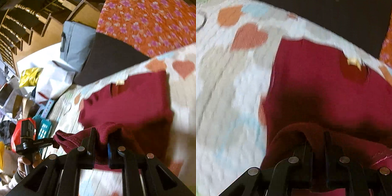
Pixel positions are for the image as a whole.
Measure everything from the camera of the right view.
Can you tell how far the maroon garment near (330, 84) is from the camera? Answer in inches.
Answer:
10.1in.
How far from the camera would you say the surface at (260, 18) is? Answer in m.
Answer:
0.306m.
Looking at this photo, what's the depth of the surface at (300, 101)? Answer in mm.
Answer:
228mm.
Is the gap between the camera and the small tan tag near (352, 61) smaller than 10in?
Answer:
No.
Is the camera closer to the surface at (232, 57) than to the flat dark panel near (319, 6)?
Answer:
Yes.
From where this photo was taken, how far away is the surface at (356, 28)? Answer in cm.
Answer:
35.9cm.
